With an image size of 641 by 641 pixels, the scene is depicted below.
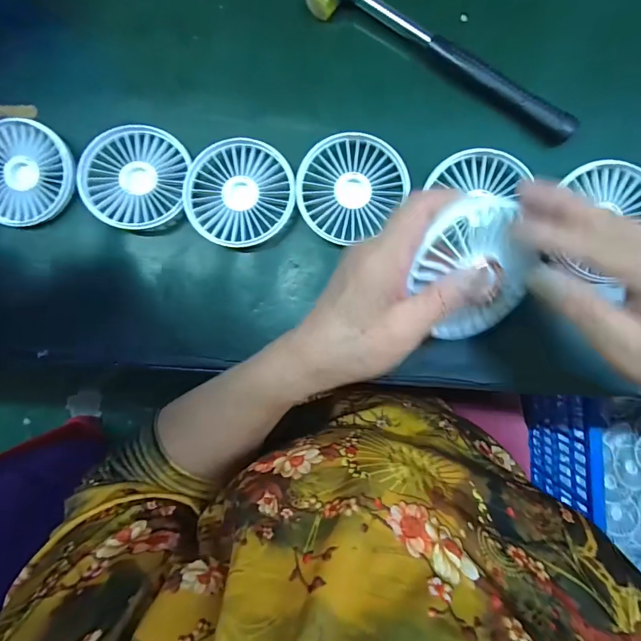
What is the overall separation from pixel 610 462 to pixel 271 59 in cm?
97.4

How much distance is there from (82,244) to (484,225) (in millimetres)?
329

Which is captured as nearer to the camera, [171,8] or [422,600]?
[422,600]

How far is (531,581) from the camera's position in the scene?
20.5 centimetres

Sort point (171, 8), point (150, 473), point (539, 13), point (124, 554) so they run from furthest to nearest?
1. point (171, 8)
2. point (539, 13)
3. point (150, 473)
4. point (124, 554)

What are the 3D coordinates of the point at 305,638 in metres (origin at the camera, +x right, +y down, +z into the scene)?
(-0.005, 0.116, 0.154)

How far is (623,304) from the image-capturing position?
0.184 metres

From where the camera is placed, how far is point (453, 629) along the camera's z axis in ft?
0.547

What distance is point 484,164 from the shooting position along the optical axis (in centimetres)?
29.8

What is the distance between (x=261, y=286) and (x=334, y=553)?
211mm

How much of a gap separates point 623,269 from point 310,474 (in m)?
0.195

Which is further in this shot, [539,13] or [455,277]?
[539,13]

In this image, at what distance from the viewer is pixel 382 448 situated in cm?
25.6

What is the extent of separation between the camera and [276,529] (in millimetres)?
203

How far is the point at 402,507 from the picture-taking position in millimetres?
219

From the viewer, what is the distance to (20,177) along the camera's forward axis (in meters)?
0.353

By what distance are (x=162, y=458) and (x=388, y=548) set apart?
15.8 cm

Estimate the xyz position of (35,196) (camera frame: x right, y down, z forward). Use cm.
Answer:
(-24.7, -10.9, 35.4)

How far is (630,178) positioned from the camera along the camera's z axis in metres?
0.281

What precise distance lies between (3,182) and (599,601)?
1.708ft

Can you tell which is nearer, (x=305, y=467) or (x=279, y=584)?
(x=279, y=584)

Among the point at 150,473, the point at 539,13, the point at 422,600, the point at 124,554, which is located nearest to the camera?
the point at 422,600

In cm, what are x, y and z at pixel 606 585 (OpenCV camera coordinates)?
(15.4, 14.1, 21.4)
